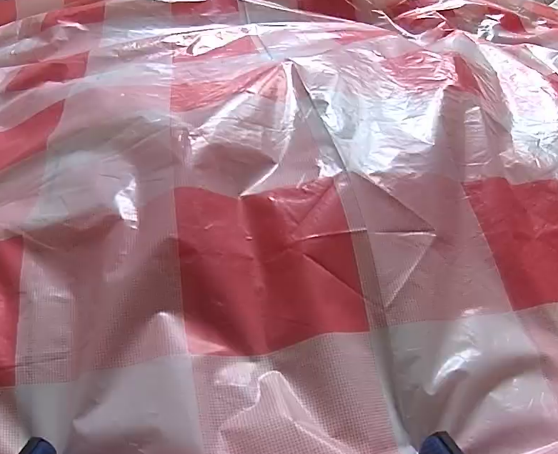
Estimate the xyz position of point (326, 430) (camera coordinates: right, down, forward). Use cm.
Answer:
(1.1, 4.6, 9.3)

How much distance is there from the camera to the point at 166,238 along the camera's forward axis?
129 mm

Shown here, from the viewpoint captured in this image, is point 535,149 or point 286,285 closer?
point 286,285

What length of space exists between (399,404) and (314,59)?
0.176 m

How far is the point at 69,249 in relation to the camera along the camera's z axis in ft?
0.430

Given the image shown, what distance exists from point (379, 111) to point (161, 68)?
0.143 m

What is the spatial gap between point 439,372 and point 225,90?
0.491 ft

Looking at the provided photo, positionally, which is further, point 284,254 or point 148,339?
point 284,254

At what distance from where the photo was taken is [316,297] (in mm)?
120

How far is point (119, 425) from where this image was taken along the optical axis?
0.298 ft

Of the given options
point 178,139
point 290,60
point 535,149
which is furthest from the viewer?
point 290,60

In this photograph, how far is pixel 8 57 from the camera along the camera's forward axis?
29.3cm

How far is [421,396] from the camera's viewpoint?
107mm

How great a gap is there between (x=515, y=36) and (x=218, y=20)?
299 millimetres

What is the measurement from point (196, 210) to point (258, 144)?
38mm

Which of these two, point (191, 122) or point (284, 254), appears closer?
point (284, 254)

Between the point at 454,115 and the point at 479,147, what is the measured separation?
0.020 meters

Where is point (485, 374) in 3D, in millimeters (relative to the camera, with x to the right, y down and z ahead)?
(62, 40, 114)

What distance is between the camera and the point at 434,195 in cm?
15.2

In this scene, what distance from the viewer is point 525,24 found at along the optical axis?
0.422 metres

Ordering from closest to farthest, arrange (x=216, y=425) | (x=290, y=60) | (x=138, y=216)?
(x=216, y=425) < (x=138, y=216) < (x=290, y=60)

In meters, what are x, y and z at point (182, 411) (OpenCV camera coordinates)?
(-0.022, 0.043, 0.094)

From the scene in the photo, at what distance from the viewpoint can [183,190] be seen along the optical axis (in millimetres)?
141
